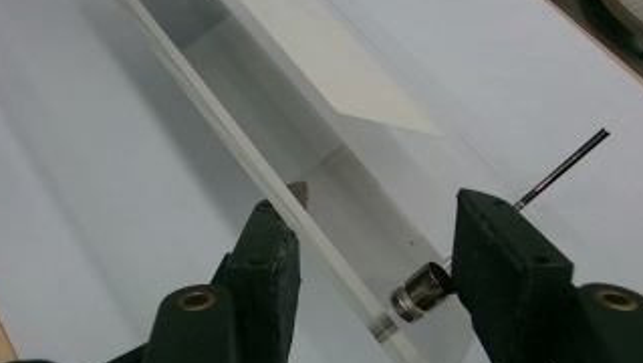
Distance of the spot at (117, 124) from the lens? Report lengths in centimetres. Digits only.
25.3

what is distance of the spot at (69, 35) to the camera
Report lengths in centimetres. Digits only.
27.9

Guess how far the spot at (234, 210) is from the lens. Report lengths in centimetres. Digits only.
24.0

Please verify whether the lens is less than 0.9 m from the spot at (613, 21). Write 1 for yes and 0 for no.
0

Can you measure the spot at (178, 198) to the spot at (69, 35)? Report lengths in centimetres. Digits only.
13.4

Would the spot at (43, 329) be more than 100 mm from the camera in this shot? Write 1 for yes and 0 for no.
1

